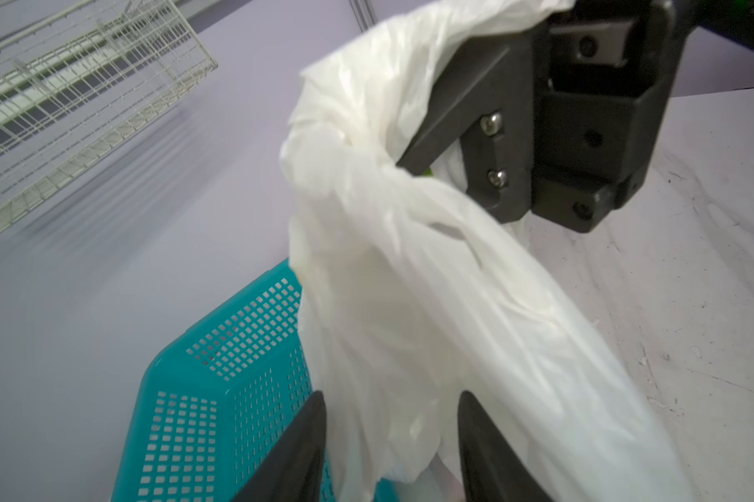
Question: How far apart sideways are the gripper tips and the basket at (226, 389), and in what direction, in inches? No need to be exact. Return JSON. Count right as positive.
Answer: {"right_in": -10}

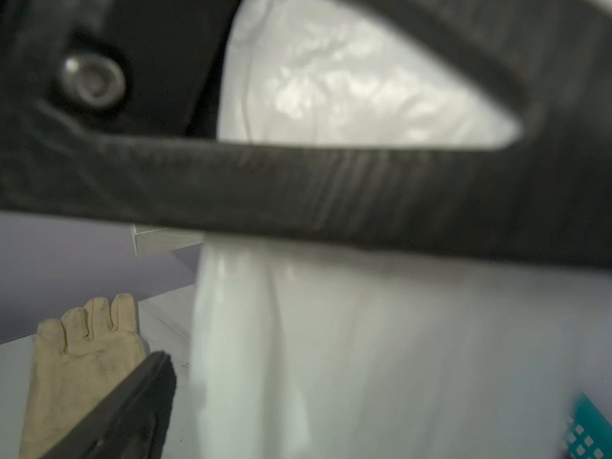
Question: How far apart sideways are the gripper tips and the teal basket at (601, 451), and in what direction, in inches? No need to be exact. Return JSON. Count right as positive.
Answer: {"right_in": 12}

